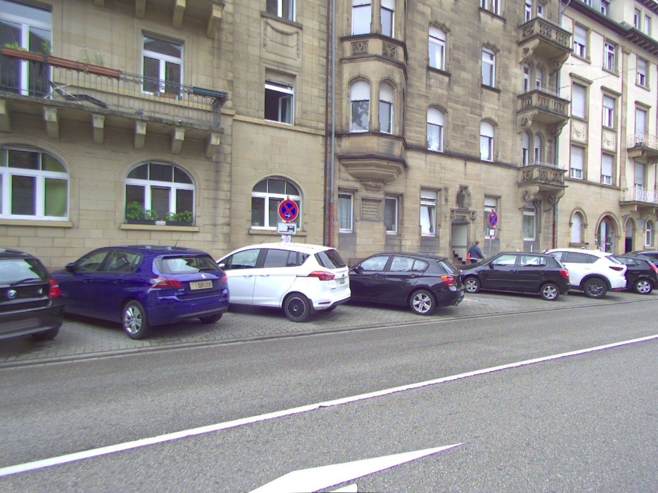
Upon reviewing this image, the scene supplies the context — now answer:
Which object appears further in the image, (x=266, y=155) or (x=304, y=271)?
(x=266, y=155)

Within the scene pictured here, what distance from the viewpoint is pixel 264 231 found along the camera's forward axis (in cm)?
1437

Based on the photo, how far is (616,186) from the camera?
2647 cm

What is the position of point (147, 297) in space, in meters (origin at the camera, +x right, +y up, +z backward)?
(-2.91, -0.79, -6.61)

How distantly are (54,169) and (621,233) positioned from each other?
32854mm

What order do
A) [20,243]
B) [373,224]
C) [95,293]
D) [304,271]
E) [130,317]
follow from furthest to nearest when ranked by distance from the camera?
[373,224] > [20,243] > [304,271] > [95,293] > [130,317]

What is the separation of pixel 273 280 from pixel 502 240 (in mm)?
15885

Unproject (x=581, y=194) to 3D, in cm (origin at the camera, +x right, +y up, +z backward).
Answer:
(1554, 304, -2443)

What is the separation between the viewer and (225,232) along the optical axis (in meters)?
13.3

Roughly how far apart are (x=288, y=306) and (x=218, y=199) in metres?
6.07

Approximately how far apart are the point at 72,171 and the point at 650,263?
67.6ft

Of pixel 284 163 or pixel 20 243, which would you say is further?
pixel 284 163

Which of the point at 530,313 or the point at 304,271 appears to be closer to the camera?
the point at 304,271

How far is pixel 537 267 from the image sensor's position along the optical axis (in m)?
13.2

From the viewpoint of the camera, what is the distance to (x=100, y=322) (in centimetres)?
765

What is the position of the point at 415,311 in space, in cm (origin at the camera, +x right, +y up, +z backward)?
(211, -152, -981)

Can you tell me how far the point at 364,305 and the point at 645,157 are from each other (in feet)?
96.0

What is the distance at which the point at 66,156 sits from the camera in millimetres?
11170

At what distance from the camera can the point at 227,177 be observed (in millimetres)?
13321

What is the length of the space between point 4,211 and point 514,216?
21.1 m

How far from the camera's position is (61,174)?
11.4m

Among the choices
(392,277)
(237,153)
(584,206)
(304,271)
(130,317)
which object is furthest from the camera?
(584,206)

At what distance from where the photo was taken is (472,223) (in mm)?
19726
